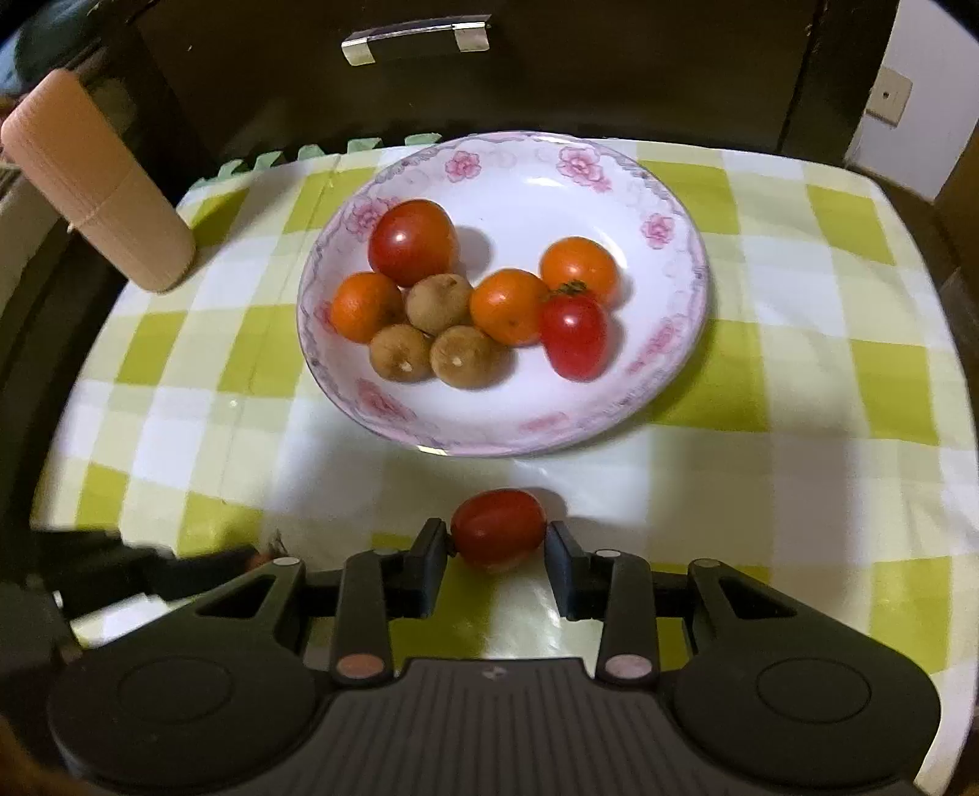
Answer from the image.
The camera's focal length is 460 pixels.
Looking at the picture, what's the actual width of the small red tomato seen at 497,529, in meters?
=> 0.030 m
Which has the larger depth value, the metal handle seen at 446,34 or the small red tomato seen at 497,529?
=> the metal handle
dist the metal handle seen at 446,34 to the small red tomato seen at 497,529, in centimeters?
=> 25.1 cm
